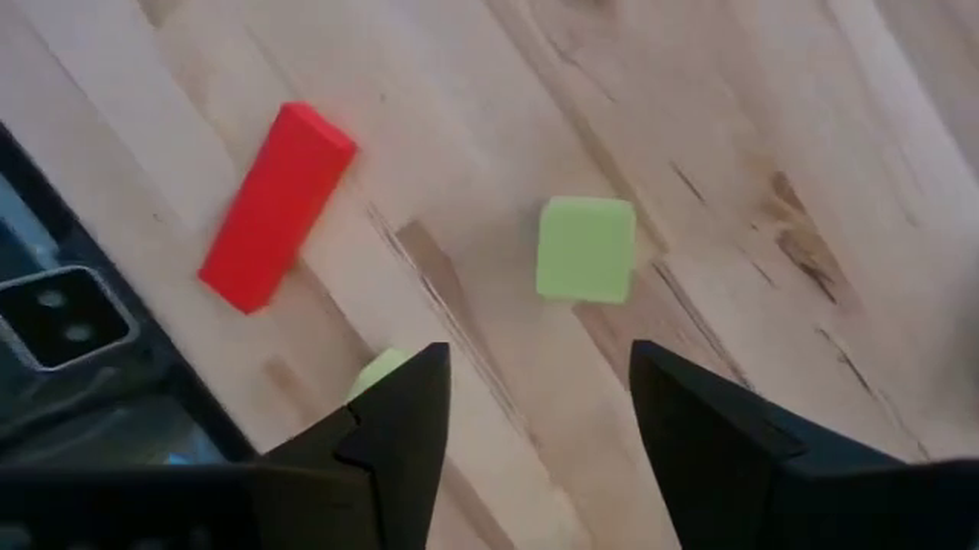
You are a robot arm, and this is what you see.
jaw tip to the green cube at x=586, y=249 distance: 5.6 cm
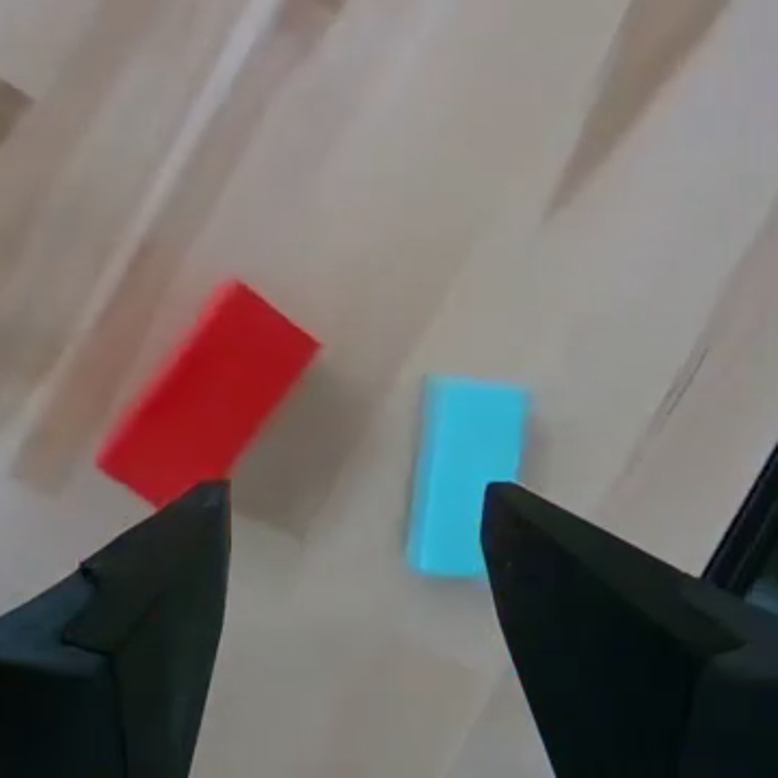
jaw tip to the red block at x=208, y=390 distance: 8.5 cm
